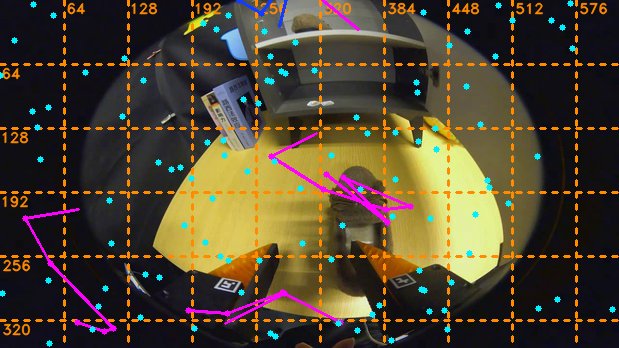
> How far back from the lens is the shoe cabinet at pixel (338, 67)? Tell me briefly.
Depth: 15.5 in.
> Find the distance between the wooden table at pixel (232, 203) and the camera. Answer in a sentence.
The camera is 12.9 in from the wooden table at pixel (232, 203).
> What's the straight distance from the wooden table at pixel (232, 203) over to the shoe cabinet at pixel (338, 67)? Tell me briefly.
22.2 in or so.
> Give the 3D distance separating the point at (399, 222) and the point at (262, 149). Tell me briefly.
Close to 16.4 in.
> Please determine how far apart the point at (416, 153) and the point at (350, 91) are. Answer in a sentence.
The distance is about 9.6 in.
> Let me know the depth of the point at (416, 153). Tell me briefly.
Close to 12.6 in.
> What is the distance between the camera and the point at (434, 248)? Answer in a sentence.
It's about 7.0 in away.
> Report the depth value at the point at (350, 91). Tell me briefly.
About 13.4 in from the camera.
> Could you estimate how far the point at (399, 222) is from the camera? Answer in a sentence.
It's 9.0 in away.
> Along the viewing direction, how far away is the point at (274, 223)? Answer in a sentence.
The camera is 10.9 in from the point at (274, 223).
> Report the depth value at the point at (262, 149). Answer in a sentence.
The point at (262, 149) sits about 17.8 in away.
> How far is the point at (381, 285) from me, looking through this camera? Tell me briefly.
2.7 in or so.
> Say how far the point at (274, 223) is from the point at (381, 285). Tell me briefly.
About 9.3 in, straight-line.
